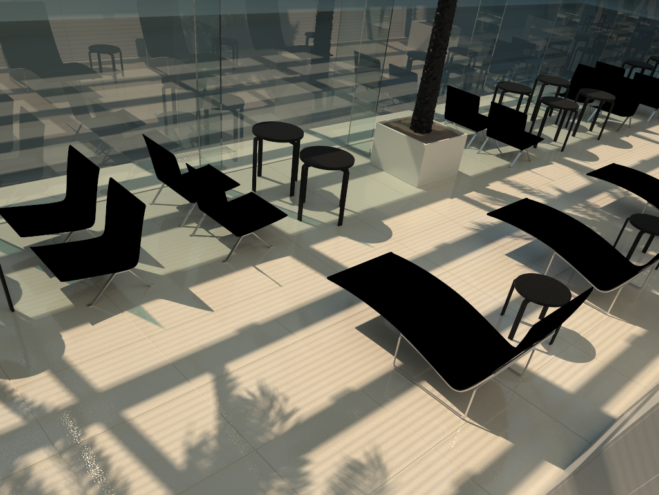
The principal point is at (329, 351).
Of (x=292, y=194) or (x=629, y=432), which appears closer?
(x=629, y=432)

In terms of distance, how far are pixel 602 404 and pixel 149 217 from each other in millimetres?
5378

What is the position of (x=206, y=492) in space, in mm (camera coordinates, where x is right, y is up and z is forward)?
(-860, -975, 3915)

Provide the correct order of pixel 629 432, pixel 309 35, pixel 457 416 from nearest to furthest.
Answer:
pixel 629 432 → pixel 457 416 → pixel 309 35

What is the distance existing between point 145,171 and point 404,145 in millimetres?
3693

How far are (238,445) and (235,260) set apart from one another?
8.73ft

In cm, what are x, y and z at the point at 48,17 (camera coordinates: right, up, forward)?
(-278, 331, 555)

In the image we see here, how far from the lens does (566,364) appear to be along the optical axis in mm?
5492

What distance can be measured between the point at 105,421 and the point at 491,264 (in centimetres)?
477

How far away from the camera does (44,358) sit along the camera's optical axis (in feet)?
15.5

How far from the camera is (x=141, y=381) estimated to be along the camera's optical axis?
15.3 ft

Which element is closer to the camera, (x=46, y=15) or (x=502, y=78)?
(x=46, y=15)

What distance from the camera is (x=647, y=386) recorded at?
17.6 ft

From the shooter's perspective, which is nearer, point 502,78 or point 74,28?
point 74,28

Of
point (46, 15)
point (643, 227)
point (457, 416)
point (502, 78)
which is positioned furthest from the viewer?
point (502, 78)

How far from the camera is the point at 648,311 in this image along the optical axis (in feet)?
21.1

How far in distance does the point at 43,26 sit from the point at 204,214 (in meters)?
2.34

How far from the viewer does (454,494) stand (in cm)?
414

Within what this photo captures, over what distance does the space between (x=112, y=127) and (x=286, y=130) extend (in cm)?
217

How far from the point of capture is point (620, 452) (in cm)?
313

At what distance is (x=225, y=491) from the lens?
3937 millimetres

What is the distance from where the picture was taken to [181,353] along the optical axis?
4.98 meters

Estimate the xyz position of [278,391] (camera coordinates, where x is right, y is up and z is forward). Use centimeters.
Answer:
(-43, -33, 475)
